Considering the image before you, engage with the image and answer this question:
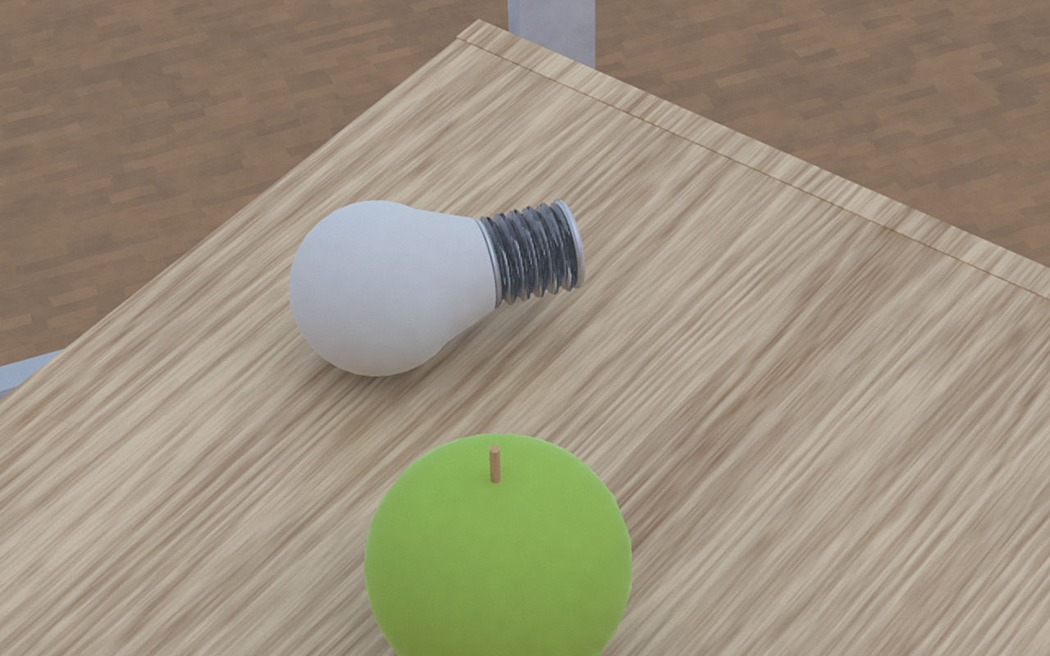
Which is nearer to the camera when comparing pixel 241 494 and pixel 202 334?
pixel 241 494

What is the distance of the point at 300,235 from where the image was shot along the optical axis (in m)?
0.752

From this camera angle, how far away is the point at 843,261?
740mm

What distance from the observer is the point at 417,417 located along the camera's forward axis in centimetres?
69.6

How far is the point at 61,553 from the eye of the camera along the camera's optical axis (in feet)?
2.172

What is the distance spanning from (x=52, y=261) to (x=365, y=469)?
2.354 meters

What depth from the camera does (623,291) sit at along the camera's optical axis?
0.732 meters

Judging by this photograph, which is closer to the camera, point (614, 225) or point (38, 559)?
point (38, 559)

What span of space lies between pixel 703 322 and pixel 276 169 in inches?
94.77

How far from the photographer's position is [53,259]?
2.982 m

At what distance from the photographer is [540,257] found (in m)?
0.699

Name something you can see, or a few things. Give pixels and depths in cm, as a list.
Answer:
- bulb [422, 278]: 67.9 cm

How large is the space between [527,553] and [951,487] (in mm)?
141

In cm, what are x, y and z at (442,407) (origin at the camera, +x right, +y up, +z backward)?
(-2.2, -2.1, -69.9)

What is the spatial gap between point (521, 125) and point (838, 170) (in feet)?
7.623

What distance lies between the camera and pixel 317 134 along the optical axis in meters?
3.145

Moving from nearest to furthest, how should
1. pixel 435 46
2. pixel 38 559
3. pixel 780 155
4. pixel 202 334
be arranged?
pixel 38 559 → pixel 202 334 → pixel 780 155 → pixel 435 46

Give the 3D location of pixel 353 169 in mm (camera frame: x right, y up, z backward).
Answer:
(-51, 47, -774)
